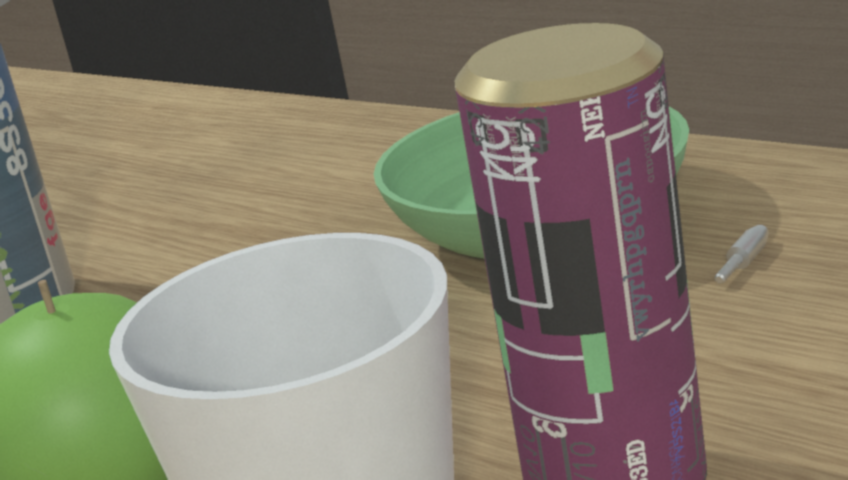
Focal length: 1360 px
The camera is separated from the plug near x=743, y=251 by 50.3 centimeters.
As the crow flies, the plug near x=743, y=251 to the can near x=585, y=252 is 18.5 centimeters.
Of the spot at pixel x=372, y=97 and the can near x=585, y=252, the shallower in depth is the can near x=585, y=252.
